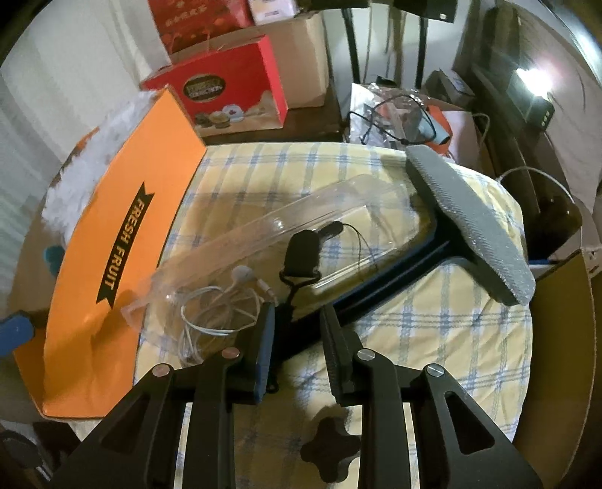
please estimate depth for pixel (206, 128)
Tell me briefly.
The depth of pixel (206, 128) is 0.536m.
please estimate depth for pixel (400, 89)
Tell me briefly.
The depth of pixel (400, 89) is 0.430m.
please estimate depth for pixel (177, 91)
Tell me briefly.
The depth of pixel (177, 91) is 0.418m.
